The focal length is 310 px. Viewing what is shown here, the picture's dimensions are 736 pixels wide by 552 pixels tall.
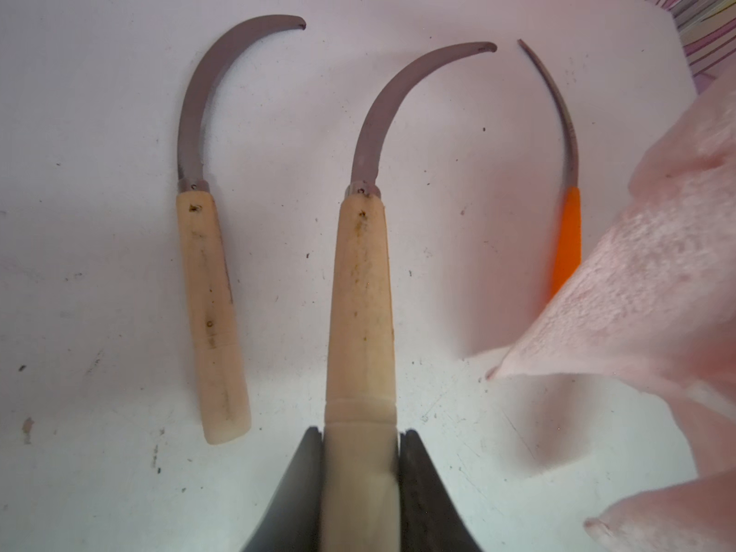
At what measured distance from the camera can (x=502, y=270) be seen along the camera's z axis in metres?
0.272

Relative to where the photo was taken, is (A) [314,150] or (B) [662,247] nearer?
(B) [662,247]

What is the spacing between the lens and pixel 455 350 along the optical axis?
0.787 ft

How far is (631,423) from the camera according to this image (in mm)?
303

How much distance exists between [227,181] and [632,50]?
23.26 inches

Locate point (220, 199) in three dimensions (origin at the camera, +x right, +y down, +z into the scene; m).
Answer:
(-0.095, -0.045, 0.193)

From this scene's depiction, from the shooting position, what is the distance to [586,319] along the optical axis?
18.3 cm

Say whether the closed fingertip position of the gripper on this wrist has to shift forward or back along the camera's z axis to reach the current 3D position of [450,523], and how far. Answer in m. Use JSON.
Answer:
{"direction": "back", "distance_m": 0.033}

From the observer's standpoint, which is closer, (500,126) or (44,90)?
(44,90)

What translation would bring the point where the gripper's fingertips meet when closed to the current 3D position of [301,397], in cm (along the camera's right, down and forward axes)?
(-3.8, 2.1, 9.5)

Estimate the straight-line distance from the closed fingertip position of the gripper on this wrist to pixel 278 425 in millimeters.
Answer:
106

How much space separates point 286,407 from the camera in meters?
0.187

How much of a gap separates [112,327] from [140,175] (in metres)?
0.083

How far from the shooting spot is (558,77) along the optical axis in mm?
367

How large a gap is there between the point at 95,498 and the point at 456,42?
0.420m

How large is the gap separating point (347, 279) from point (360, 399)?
0.038 m

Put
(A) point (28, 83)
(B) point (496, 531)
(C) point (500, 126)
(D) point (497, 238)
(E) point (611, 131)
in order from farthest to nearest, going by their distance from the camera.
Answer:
1. (E) point (611, 131)
2. (C) point (500, 126)
3. (D) point (497, 238)
4. (B) point (496, 531)
5. (A) point (28, 83)

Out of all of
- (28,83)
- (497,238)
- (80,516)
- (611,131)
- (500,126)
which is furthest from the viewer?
(611,131)

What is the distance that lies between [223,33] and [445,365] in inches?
10.92

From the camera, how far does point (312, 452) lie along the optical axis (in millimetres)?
81

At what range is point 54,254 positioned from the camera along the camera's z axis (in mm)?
155

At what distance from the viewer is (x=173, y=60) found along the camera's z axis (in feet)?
0.645

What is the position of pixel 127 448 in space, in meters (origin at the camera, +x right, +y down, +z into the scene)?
(-0.123, 0.082, 0.153)

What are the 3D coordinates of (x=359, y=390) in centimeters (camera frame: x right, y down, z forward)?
(-0.3, 3.4, 9.9)

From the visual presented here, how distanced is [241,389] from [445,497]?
124 mm

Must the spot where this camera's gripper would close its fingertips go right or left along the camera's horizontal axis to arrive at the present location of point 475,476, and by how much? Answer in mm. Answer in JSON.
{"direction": "right", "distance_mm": 81}

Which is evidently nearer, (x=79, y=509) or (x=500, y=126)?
(x=79, y=509)
